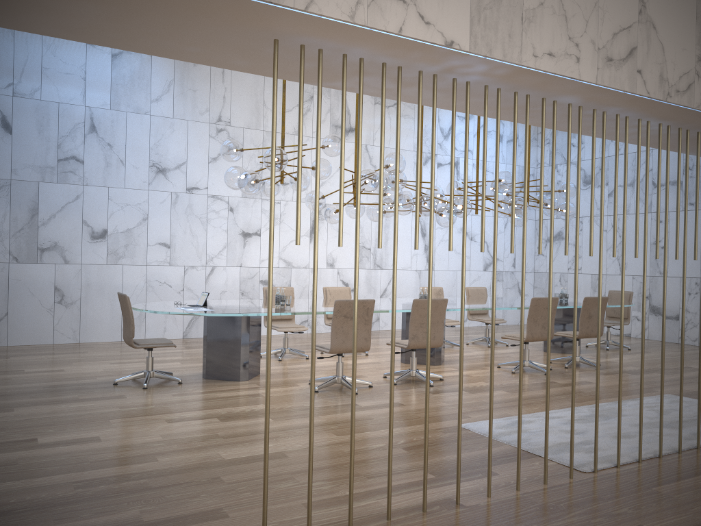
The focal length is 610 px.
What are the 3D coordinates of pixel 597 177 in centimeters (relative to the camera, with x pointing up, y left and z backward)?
(185, -533, -1307)

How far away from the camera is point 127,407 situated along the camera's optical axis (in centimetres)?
558

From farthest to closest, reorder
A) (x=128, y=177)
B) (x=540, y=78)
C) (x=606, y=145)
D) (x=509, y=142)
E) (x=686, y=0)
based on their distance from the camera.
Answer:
(x=509, y=142) > (x=606, y=145) > (x=128, y=177) > (x=686, y=0) > (x=540, y=78)

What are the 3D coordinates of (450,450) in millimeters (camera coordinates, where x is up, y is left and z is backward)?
(-1400, -745, -4540)

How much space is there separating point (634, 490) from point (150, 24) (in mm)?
3862

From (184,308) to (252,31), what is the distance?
13.8ft

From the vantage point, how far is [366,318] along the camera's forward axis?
257 inches

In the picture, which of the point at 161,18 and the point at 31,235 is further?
the point at 31,235

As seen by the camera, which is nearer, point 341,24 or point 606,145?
point 341,24

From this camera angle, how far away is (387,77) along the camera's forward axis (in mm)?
3642

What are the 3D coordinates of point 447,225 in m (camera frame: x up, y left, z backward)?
(0.49, -1.27, -7.94)

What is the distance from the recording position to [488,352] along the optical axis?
969 cm

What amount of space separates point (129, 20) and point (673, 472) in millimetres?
4360

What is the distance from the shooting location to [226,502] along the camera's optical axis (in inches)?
137

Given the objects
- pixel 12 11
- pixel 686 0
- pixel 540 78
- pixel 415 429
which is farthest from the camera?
pixel 415 429

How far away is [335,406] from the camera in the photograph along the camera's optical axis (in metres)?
5.83

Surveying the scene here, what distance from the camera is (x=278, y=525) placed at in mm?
3181

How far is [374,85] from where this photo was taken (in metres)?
3.82

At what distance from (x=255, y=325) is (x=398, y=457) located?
3.24 meters

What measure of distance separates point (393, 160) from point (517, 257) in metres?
7.71

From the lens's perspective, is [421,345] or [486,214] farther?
[486,214]

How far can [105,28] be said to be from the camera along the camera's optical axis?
2.96 metres

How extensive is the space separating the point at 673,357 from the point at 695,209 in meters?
5.80
